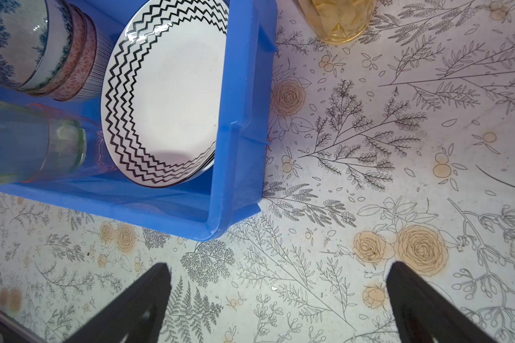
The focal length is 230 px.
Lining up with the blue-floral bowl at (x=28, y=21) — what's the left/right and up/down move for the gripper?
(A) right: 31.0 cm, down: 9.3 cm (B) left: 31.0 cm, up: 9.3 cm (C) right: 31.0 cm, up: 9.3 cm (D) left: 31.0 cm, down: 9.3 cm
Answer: (B)
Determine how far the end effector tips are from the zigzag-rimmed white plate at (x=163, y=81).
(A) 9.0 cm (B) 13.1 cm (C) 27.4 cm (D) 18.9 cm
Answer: (C)
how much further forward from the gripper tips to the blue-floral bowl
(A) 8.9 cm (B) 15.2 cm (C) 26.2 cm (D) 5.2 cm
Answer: (C)
